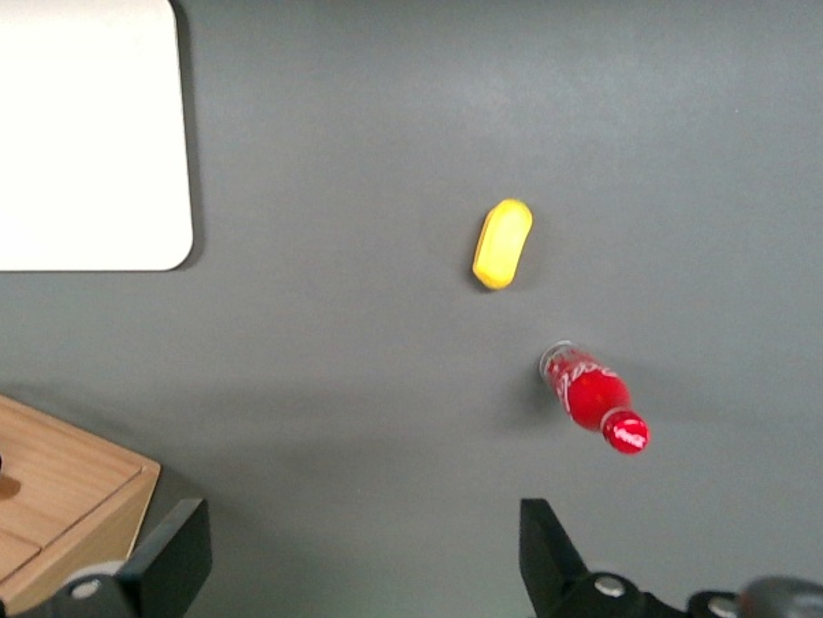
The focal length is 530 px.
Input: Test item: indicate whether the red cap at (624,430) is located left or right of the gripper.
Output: Right.
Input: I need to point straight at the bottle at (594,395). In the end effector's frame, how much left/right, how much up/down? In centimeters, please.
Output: 16.5 centimeters to the right; 3.1 centimeters down.
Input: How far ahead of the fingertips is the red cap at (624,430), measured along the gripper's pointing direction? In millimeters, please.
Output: 203 millimeters.
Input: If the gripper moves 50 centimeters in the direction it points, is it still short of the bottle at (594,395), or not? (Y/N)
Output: N.
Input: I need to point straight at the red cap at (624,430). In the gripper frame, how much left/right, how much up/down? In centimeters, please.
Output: 16.8 centimeters to the right; 4.3 centimeters down.
